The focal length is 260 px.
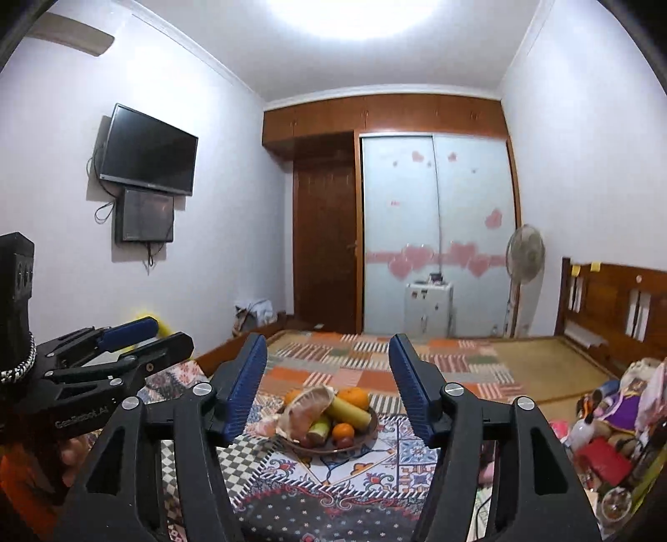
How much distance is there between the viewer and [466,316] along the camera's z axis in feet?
6.713

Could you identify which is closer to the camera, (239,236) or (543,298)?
(543,298)

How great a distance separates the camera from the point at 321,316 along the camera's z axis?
308.9 centimetres

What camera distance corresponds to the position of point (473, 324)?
6.645 feet

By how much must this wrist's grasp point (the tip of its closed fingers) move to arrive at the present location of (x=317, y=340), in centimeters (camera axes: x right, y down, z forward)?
(-4.9, 33.3, 133.4)

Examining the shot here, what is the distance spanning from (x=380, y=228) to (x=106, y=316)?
2.167m

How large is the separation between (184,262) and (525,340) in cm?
227.4

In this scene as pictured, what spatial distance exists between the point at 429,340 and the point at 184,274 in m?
1.617

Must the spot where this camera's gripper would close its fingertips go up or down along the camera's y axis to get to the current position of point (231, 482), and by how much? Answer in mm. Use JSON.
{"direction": "down", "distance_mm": 264}

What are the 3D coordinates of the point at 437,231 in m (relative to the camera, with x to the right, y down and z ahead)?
(0.981, -0.402, 2.097)

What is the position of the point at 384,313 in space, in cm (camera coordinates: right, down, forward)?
(53.7, 33.4, 228.7)

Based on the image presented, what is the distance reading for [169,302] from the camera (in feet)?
4.696

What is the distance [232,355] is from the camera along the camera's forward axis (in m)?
1.120

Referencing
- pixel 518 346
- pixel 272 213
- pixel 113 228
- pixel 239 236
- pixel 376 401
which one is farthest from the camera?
pixel 272 213

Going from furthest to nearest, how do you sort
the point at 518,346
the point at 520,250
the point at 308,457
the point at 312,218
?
the point at 312,218
the point at 520,250
the point at 518,346
the point at 308,457

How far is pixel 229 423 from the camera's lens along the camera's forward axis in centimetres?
6.1

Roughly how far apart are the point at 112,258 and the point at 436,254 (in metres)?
2.364

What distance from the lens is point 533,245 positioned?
1.401 m

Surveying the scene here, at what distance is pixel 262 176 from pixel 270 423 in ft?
8.494

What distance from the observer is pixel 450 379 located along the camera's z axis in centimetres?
91.1

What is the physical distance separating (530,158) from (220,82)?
2704mm

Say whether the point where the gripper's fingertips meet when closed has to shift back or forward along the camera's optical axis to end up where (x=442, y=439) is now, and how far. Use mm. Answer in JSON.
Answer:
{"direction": "back", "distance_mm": 68}

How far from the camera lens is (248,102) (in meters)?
2.106

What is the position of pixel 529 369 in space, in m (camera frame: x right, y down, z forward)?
(0.930, 0.424, 0.849)

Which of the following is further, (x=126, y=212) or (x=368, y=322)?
(x=368, y=322)

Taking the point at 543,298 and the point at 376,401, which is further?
the point at 543,298

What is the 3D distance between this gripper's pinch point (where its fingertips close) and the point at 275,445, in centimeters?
36.5
